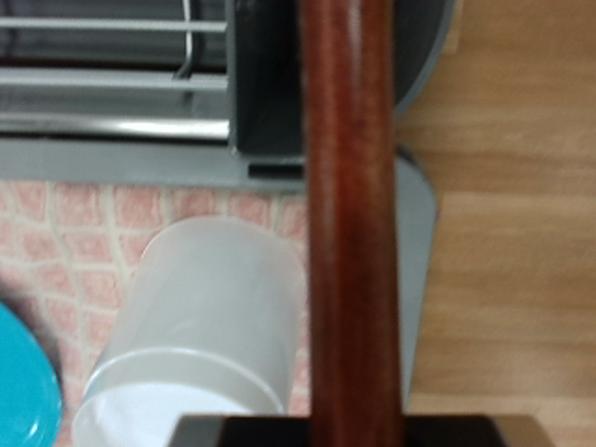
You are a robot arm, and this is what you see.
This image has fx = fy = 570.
Input: Checking: how far is the mug located at (196, 336) from my camera right now? Roughly is fine. Use a full sentence.
Output: In this image, the depth of the mug located at (196, 336) is roughly 17 cm.
Input: In terms of depth, which comes first from the camera: the plate located at (15, 395) or the spot at (425, 392)? Use a full sentence.
Output: When the plate located at (15, 395) and the spot at (425, 392) are compared by distance to the camera, the closer is the plate located at (15, 395).
Input: Which is the more faraway one, the spot at (498, 231) or the spot at (47, 123)? Use a full sentence.
Output: Of the spot at (498, 231) and the spot at (47, 123), the camera is farther from the spot at (498, 231).
Input: Given the spot at (135, 157) and the spot at (66, 213), return the one closer to the camera. Use a full sentence.
Output: Out of the spot at (135, 157) and the spot at (66, 213), closest to the camera is the spot at (135, 157).
Input: What's the distance to the spot at (67, 220) from the camera position? Roughly is fine. Use a full sentence.
Output: From the viewpoint of this photo, the spot at (67, 220) is 23 cm away.
Input: please estimate depth for the spot at (203, 267)
Roughly is fine. Tell me briefly.
Output: The depth at the spot at (203, 267) is 20 cm.
Input: For the log: distance between the mug located at (196, 336) and the spot at (66, 213)? Roughly is fine. Use a full sentence.
Output: The vector from the mug located at (196, 336) to the spot at (66, 213) has a length of 9 cm.
